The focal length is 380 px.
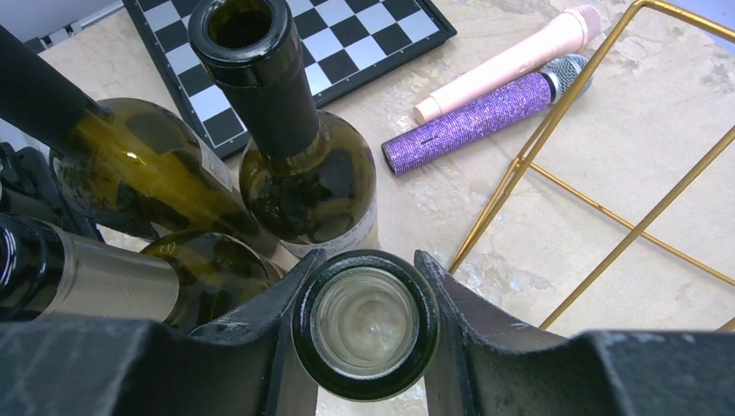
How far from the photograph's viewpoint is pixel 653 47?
446mm

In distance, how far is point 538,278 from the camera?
36.8 centimetres

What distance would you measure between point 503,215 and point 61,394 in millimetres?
389

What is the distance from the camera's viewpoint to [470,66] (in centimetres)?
44.1

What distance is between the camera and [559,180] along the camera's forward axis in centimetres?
38.5

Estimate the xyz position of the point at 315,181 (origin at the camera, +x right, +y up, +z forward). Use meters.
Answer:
(-0.027, 0.014, 0.170)

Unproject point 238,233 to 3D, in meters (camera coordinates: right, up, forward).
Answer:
(-0.103, -0.015, 0.284)

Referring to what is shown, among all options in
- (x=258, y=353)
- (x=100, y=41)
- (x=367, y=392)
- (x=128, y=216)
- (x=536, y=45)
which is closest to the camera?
(x=258, y=353)

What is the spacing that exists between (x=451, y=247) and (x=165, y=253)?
10.72 inches

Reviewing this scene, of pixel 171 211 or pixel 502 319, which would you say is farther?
pixel 171 211

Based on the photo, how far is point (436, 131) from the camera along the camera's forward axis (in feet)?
1.23

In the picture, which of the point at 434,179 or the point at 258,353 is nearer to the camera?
the point at 258,353

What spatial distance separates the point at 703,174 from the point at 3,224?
53.8cm

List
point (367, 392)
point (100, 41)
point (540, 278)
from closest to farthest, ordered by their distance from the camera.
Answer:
point (367, 392) → point (540, 278) → point (100, 41)

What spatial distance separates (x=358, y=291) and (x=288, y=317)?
18 millimetres

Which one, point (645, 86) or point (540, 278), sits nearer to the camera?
point (540, 278)

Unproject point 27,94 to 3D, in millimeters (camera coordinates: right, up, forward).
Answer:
(-128, 44, 137)

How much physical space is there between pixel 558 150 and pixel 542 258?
123 mm

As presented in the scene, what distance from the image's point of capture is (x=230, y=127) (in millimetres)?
398

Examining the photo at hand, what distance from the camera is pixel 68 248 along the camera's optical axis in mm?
98

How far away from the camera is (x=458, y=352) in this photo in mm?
75

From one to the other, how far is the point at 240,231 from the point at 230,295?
119 mm

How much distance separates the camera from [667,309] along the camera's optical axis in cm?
35.6
